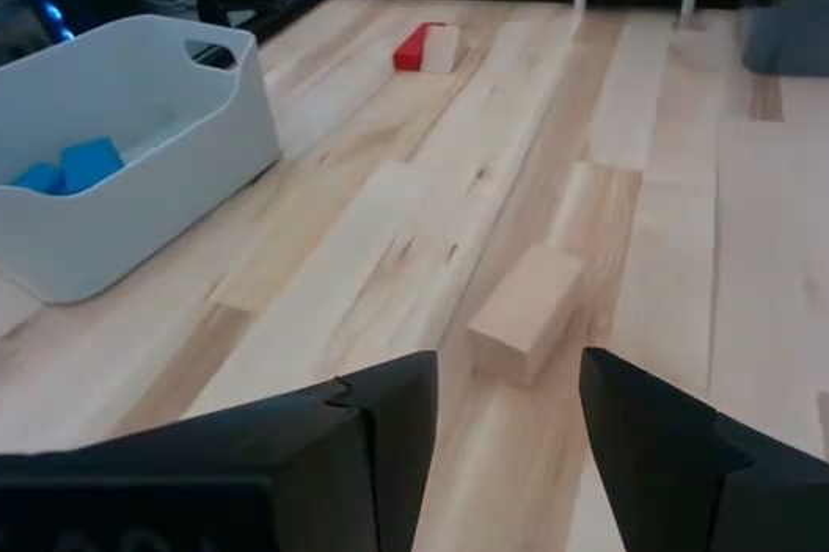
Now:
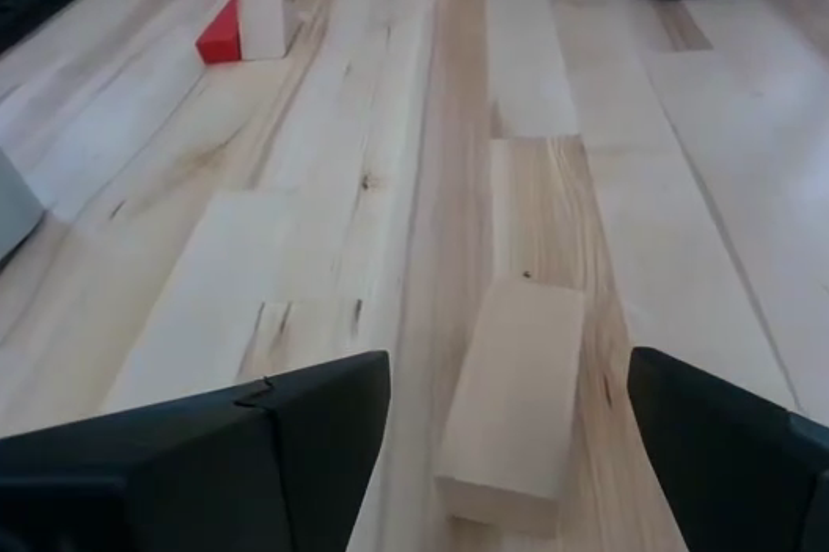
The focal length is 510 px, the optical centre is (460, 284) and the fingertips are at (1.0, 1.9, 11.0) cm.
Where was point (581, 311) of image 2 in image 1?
[579, 271]
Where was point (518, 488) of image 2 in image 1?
[508, 342]
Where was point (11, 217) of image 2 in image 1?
[266, 151]
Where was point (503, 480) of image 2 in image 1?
[501, 335]
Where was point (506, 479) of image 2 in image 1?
[503, 335]
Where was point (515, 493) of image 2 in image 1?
[506, 345]
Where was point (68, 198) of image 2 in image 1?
[294, 146]
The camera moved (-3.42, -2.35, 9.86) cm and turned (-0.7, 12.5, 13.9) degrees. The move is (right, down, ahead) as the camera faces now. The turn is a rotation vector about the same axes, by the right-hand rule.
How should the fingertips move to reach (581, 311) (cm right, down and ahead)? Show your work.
Same point in image 1: (579, 271)
Lens distortion: small
Corrected for the turn = (579, 271) rotated by (0.7, -12.5, -13.9) degrees = (460, 251)
Parallax in x = 460 − 581 = -121 px
Pixels from centre = 460 − 460 = 0 px
Depth = (focal length × move right − pixels from centre × move ahead) ÷ parallax = (510 × (-3.42) − 0 × 9.86) ÷ (-121) = (-1744.2 − 0) ÷ (-121) = -1744.2 ÷ (-121) = 14.4 cm
Right of the camera = (x − centre x) × depth ÷ focal length = (581 − 460) × 14.4 ÷ 510 = 3.4 cm
Down from the camera = (y − centre y) × depth ÷ focal length = (311 − 284) × 14.4 ÷ 510 = 0.8 cm
Offset = (right, down, depth) − fingertips = (3.4, 0.8, 14.4) − (1.0, 1.9, 11.0) = (2.4, -1.1, 3.4) cm
Between the fingers? no
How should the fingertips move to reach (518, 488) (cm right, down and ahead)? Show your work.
Same point in image 1: (508, 342)
Lens distortion: small
Corrected for the turn = (508, 342) rotated by (0.7, -12.5, -13.9) degrees = (409, 336)
Parallax in y = 336 − 488 = -152 px
Pixels from centre = 336 − 284 = 52 px
Depth = (focal length × move down − pixels from centre × move ahead) ÷ parallax = (510 × (-2.35) − 52 × 9.86) ÷ (-152) = (-1198.5 − 512.72) ÷ (-152) = -1711.22 ÷ (-152) = 11.3 cm
Right of the camera = (x − centre x) × depth ÷ focal length = (518 − 460) × 11.3 ÷ 510 = 1.3 cm
Down from the camera = (y − centre y) × depth ÷ focal length = (488 − 284) × 11.3 ÷ 510 = 4.5 cm
Offset = (right, down, depth) − fingertips = (1.3, 4.5, 11.3) − (1.0, 1.9, 11.0) = (0.3, 2.6, 0.3) cm
Between the fingers? no
